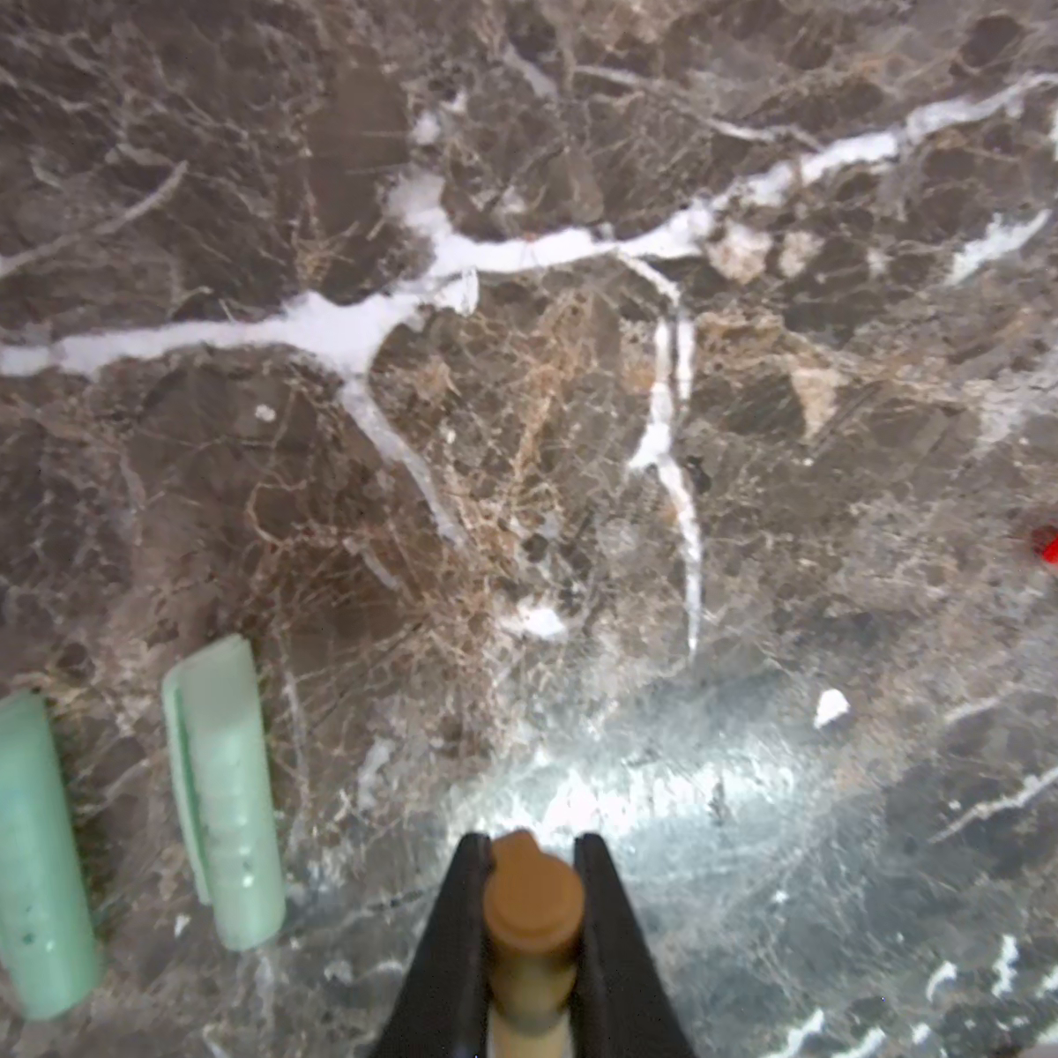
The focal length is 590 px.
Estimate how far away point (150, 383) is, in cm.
10.7
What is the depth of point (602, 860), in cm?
8.6
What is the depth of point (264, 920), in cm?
11.7
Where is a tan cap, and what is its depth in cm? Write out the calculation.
Location: (535, 894)
Edge pixels: (485, 885), (583, 903)
Apparent span = √((583 - 485)² + (903 - 885)²) = 100 px
Physical span ≈ 1.2 cm
Distance = focal length × physical span / apparent span = 590 × 1.2 / 100 = 7.1 cm
